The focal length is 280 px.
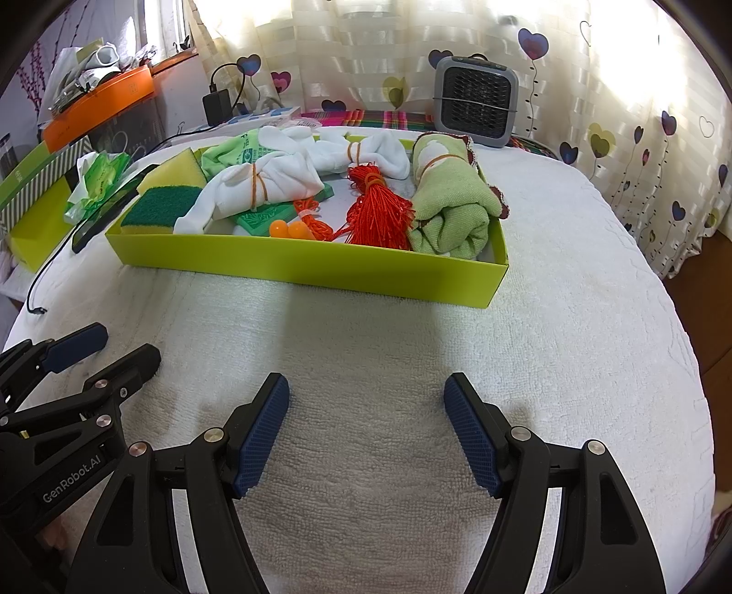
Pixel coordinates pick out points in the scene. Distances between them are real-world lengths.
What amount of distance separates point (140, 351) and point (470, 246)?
18.6cm

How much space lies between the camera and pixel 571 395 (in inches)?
4.36

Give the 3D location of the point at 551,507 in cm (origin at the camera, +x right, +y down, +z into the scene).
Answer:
(8.3, 8.9, 7.8)

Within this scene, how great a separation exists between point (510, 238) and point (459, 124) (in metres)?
0.24

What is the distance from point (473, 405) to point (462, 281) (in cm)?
6.2

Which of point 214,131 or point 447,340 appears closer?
point 447,340

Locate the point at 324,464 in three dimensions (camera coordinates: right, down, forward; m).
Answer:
(-0.016, 0.063, 0.099)

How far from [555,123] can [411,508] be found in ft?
1.97

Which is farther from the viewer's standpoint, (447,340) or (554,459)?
(447,340)

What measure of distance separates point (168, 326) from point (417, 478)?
0.510 feet

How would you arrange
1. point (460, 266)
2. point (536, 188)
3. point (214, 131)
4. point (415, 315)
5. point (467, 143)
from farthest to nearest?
point (214, 131), point (536, 188), point (467, 143), point (415, 315), point (460, 266)

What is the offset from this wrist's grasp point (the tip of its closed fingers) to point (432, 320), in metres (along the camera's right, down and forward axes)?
(0.034, -0.029, 0.012)

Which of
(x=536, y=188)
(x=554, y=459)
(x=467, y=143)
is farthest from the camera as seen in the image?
(x=536, y=188)

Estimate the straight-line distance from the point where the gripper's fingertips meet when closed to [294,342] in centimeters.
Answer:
4.0

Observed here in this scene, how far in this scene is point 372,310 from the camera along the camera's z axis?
0.475 ft

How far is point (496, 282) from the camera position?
4.92 inches

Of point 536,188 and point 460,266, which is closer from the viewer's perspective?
point 460,266

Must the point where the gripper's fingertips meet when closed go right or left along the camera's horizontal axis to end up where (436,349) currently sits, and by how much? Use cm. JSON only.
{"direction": "right", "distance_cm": 3.4}

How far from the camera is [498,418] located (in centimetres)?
8.1

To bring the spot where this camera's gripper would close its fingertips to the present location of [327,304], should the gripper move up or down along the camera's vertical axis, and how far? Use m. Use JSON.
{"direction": "up", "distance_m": 0.037}

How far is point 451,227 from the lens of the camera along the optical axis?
13.6 cm

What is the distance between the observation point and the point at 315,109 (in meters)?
0.44

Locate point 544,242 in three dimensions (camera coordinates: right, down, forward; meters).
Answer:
(0.141, -0.050, 0.184)

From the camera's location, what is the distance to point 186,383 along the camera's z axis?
4.65 inches

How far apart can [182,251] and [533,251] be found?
0.24 metres

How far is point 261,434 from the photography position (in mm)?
81

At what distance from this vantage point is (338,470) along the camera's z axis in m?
0.10
